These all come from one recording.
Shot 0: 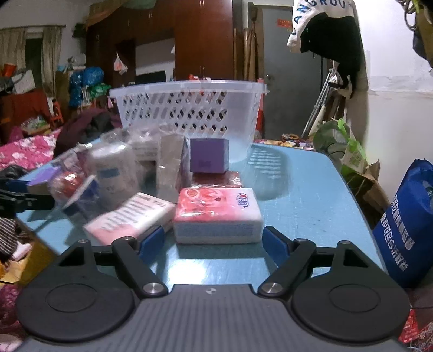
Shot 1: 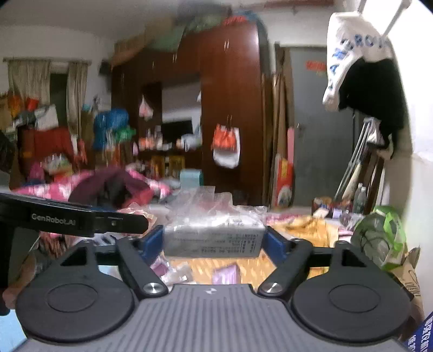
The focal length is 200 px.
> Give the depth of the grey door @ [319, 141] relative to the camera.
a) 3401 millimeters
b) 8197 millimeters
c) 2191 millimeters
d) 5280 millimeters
c
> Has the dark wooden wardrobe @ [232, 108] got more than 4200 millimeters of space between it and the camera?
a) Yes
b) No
b
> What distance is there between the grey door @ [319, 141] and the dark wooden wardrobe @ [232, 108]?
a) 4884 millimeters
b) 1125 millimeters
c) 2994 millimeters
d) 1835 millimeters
b
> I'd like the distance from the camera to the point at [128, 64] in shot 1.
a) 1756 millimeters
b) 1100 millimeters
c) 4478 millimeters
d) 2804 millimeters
d
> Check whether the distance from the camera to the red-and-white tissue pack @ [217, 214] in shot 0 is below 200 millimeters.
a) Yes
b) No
a
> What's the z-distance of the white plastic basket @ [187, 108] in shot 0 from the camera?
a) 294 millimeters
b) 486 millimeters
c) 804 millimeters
a
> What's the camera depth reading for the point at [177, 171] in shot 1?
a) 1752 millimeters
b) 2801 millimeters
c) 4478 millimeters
b
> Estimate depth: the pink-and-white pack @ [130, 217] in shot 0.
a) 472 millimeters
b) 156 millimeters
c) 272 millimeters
b
